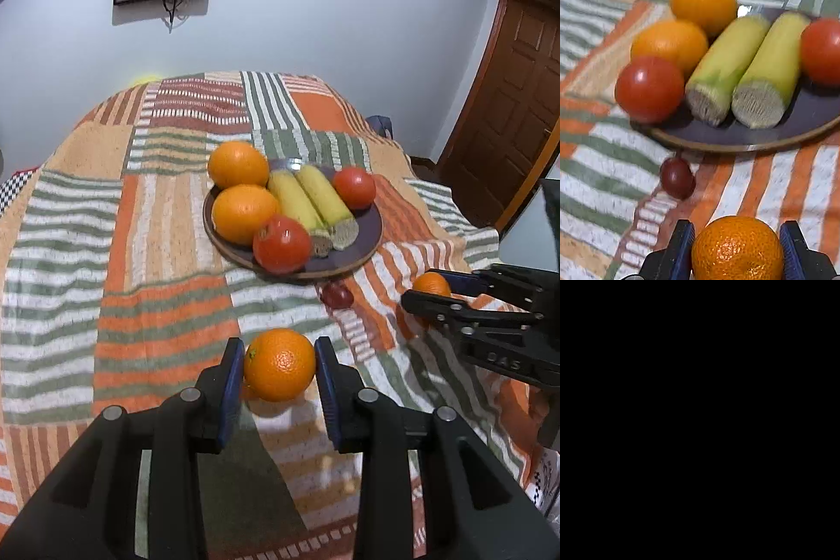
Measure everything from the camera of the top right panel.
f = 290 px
How much jaw opening does the grape at pixel (677, 178) require? Answer: 2.0 centimetres
Estimate how far from the lens the grape at pixel (677, 178) is. Answer: 15.8 centimetres
How far are the crowded plate at pixel (812, 113) and the grape at pixel (677, 178) from each other? Answer: 9.7 centimetres
